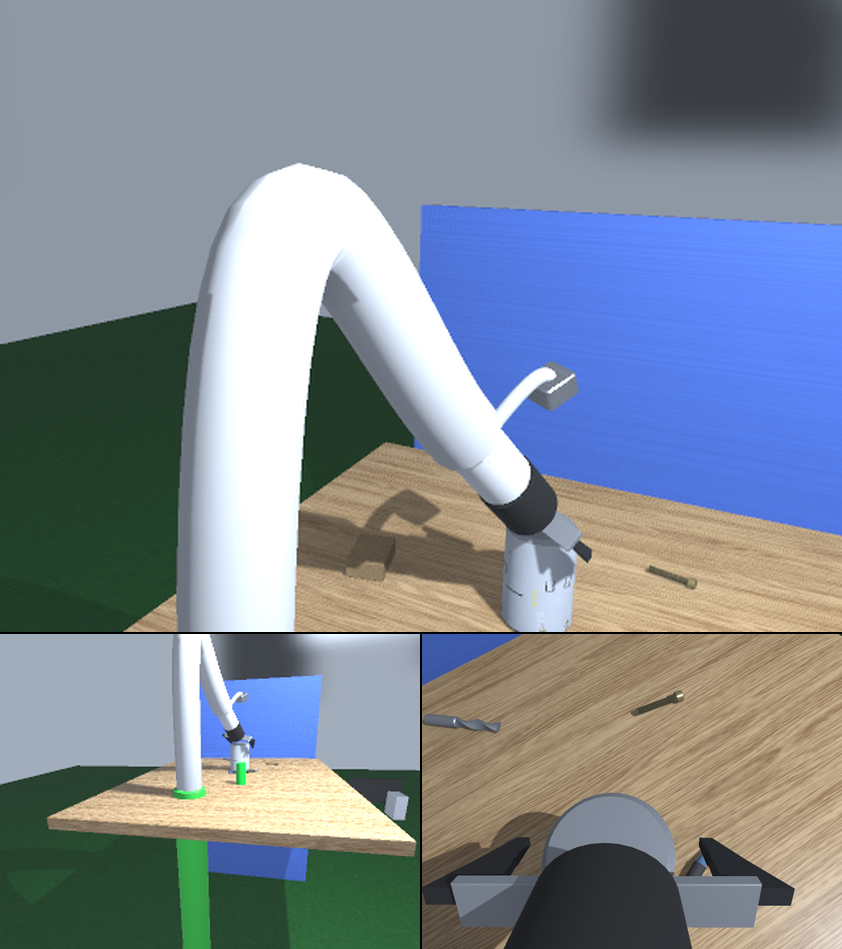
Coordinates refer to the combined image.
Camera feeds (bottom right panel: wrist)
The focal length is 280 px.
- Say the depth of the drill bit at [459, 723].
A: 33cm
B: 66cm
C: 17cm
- A: 33cm
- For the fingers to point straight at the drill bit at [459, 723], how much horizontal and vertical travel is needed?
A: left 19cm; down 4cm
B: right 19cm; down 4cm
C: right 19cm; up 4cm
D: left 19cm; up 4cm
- D: left 19cm; up 4cm
